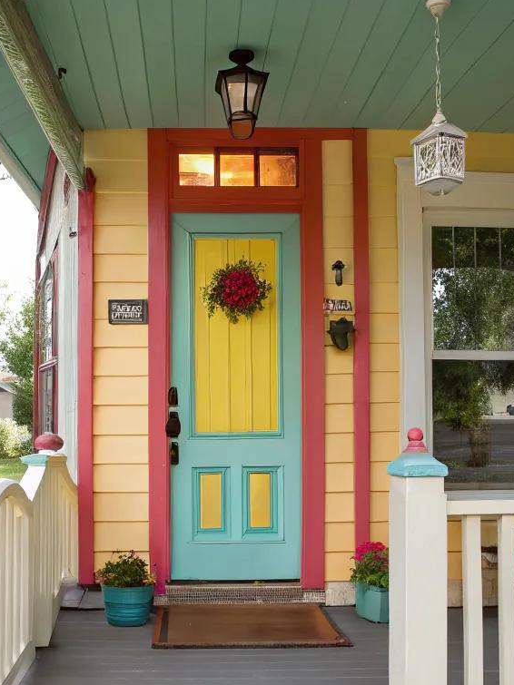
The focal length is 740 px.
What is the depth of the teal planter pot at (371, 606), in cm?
353.5
